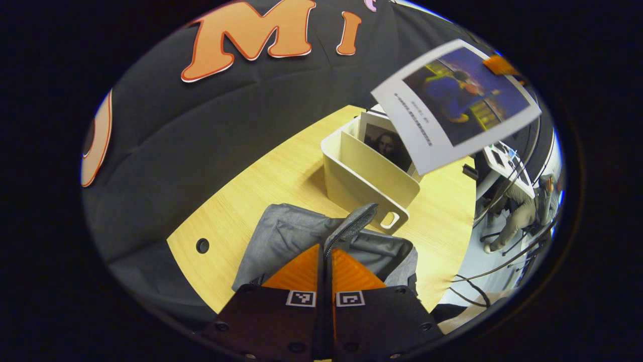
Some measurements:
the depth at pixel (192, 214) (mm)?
431 millimetres

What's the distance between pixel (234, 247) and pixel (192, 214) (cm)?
24.0 centimetres

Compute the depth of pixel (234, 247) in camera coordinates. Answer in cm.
37.0 centimetres

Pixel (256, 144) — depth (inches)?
20.4 inches

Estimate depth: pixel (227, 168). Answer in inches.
18.5 inches

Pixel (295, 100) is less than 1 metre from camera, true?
yes

